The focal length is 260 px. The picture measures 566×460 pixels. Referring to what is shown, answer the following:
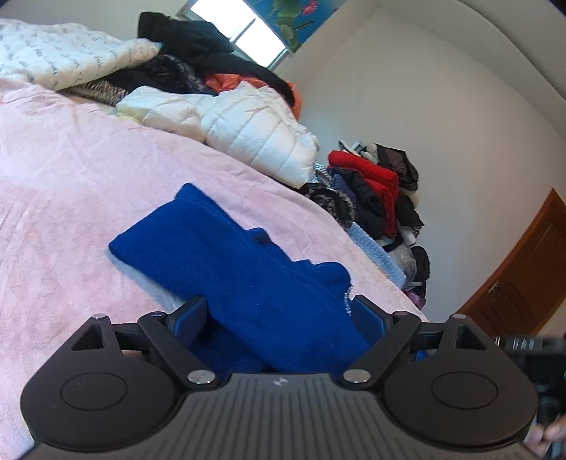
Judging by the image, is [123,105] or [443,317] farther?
[443,317]

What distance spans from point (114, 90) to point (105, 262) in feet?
1.810

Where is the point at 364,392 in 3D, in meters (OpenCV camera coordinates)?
(0.020, 0.038, 0.052)

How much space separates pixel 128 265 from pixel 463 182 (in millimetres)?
2444

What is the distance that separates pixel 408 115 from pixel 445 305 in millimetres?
1747

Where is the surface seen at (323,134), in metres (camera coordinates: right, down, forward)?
(0.435, -0.983, 2.459)

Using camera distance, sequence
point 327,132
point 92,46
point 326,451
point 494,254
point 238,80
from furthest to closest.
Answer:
point 327,132 > point 494,254 > point 238,80 > point 92,46 > point 326,451

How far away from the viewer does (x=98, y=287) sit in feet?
0.393

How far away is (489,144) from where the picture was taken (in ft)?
5.619

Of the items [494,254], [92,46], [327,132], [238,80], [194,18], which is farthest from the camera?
[327,132]

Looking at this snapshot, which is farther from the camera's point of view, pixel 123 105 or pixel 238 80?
pixel 238 80

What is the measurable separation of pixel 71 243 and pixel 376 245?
2.906 feet

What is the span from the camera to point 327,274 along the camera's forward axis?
12.44 inches

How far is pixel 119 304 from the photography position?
0.123 metres

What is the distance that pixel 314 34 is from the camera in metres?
1.990

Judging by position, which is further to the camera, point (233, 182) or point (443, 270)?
point (443, 270)

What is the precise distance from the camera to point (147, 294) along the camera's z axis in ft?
0.472

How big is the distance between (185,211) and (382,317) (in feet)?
0.499

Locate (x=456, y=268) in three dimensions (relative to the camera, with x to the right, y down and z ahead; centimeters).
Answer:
(152.1, 29.5, 189.7)

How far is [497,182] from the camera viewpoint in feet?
5.565

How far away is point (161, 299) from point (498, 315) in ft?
8.544

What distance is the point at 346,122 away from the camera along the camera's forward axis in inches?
92.58

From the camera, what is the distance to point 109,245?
0.144 m
